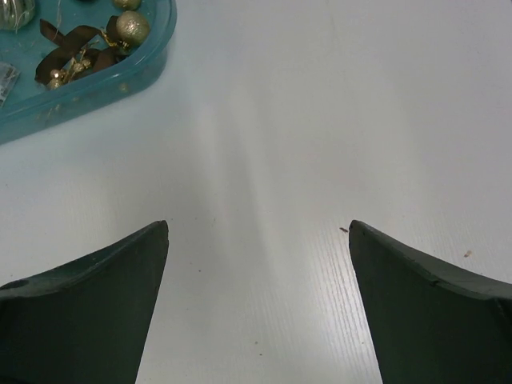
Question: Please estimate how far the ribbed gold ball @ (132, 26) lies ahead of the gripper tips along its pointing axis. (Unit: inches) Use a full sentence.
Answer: The along-axis distance from the fingertips to the ribbed gold ball @ (132, 26) works out to 12.3 inches.

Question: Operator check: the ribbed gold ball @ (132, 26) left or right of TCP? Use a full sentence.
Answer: To line up with the ribbed gold ball @ (132, 26), the gripper must shift left.

